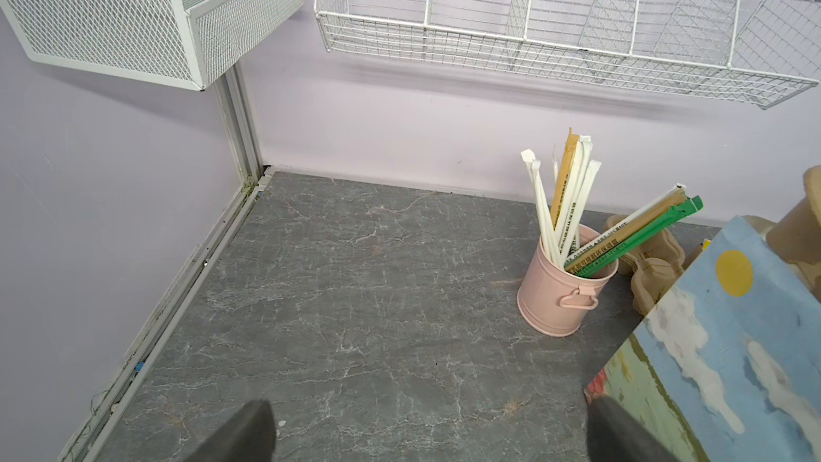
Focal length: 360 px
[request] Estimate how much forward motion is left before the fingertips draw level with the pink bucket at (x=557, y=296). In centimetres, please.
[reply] 29.1 centimetres
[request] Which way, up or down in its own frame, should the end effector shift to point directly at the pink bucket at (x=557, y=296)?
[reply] down
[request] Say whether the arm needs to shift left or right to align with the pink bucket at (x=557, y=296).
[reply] right
